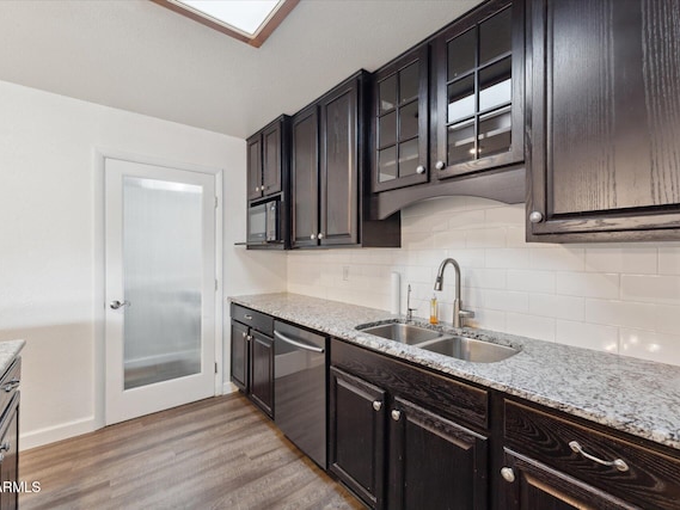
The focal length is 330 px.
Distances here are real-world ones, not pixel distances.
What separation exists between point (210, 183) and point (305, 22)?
6.08 feet

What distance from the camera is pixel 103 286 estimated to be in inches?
99.3

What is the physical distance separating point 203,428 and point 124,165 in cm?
216

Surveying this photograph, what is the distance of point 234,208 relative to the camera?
318 cm

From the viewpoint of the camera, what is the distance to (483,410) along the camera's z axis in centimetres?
116

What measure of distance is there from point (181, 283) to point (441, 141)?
2.43 meters

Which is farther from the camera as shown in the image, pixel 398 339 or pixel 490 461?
pixel 398 339

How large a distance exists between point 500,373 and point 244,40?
6.19ft

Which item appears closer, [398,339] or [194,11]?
[194,11]

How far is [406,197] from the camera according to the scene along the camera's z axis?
6.02 feet

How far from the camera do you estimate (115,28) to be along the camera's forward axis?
64.5 inches

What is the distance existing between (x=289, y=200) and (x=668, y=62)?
7.33ft

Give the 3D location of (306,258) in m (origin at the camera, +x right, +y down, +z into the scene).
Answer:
(-0.33, 0.04, 3.26)

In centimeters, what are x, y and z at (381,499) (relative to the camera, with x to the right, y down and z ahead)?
(19, 114, 152)

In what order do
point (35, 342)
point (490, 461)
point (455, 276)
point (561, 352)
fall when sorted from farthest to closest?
point (35, 342) > point (455, 276) > point (561, 352) > point (490, 461)

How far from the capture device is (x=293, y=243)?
269 cm

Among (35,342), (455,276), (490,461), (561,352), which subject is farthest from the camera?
(35,342)

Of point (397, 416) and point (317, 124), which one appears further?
point (317, 124)

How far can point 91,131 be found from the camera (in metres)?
2.49

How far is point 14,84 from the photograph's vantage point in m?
2.21

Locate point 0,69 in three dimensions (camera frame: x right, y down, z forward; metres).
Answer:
(-2.12, -1.16, 2.04)

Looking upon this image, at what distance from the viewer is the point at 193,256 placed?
2.94 metres

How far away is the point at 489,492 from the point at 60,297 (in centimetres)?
287
